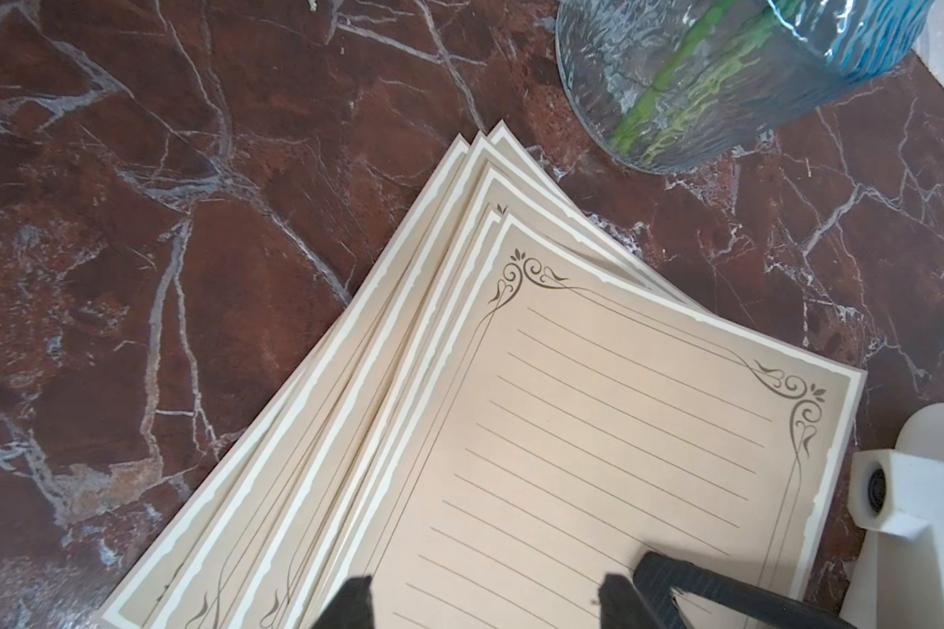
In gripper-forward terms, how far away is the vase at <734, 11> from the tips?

Depth-wise, along the approach, the vase at <734, 11> lies in front of the fingers by 141 mm.

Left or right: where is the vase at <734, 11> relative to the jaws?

For alignment with the vase at <734, 11>, the direction of travel is right.

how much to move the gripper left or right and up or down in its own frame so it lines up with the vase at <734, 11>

The sideways and vertical offset from the gripper's axis to the vase at <734, 11> is 90 mm right and 106 mm up.

